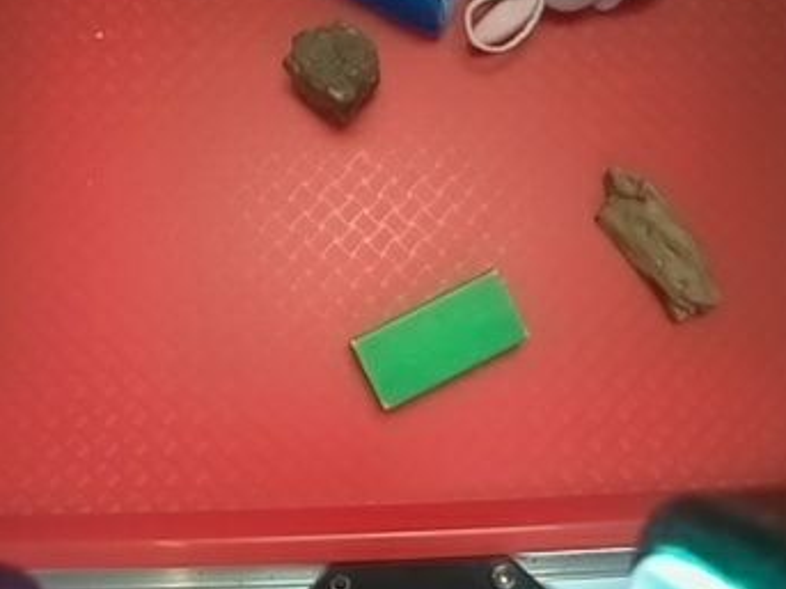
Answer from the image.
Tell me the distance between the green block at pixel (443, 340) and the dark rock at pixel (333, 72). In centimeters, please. I'd say 10.8 centimeters.
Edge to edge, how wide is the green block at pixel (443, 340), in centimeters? About 3.0 centimeters across.
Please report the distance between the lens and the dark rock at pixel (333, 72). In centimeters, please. Somewhere near 27.8 centimeters.
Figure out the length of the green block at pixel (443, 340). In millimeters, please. I'd put the green block at pixel (443, 340) at 63 millimeters.
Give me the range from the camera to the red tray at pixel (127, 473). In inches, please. I'd say 11.4 inches.
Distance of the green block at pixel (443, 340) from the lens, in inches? 11.4 inches, roughly.
